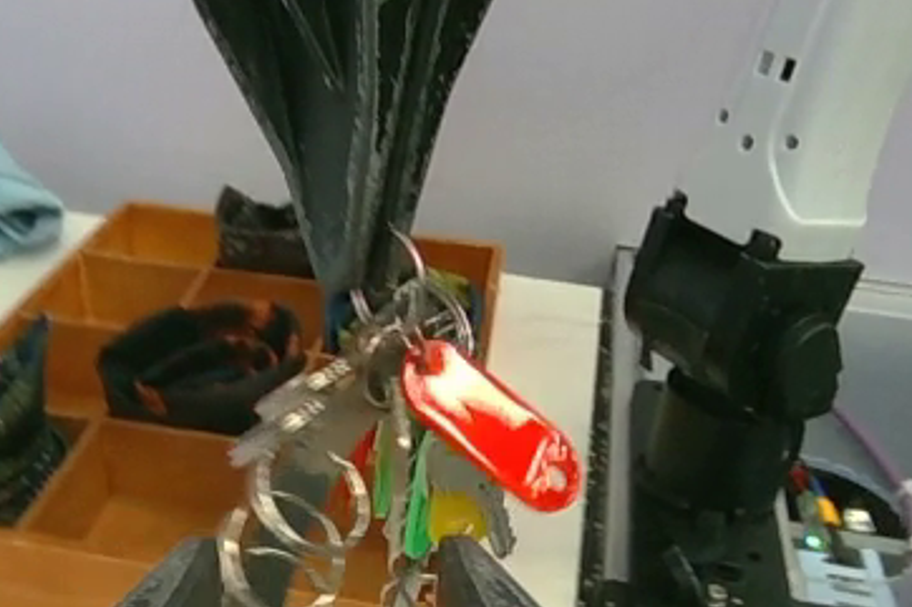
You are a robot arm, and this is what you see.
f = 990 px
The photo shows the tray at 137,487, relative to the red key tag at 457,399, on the left.
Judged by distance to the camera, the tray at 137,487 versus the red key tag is farther.
